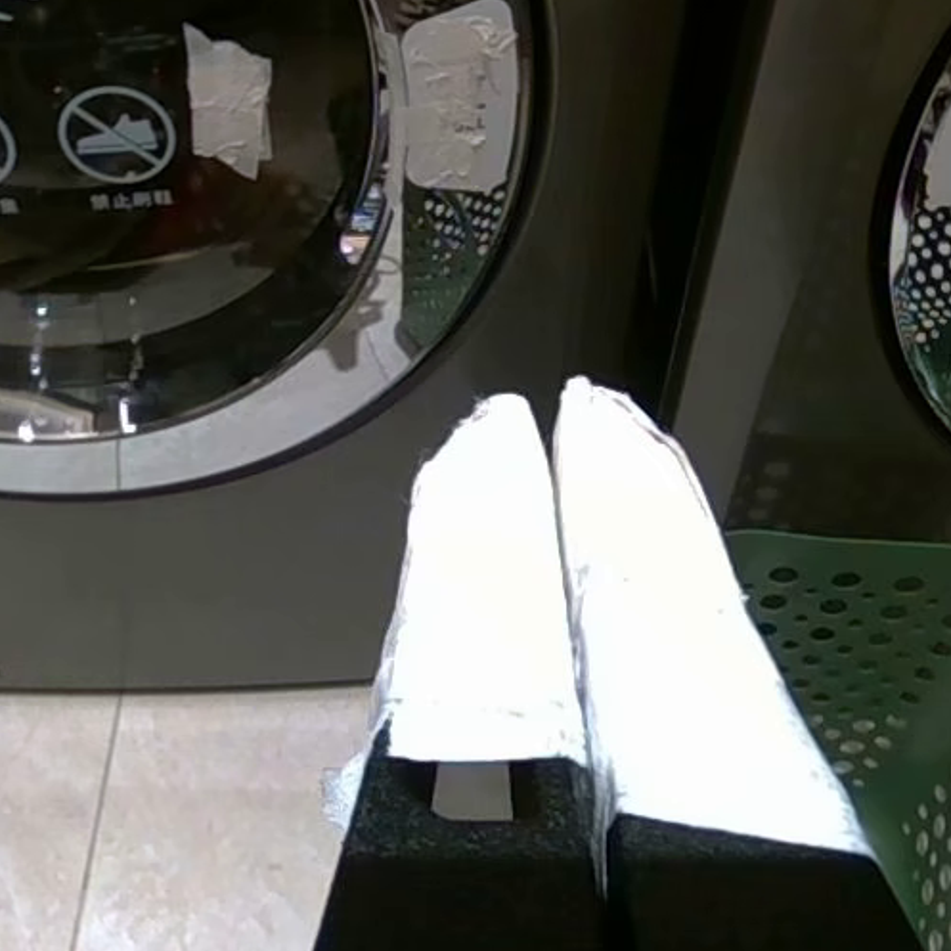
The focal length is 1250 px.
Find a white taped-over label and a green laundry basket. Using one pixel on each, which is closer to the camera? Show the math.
White taped-over label: at (462, 43), depth: about 53.6 cm
Green laundry basket: at (938, 645), depth: about 80.6 cm
Depths: 53.6 < 80.6
Closer: white taped-over label
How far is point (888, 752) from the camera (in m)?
0.91
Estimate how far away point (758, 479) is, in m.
0.79
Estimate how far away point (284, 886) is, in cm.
92.5
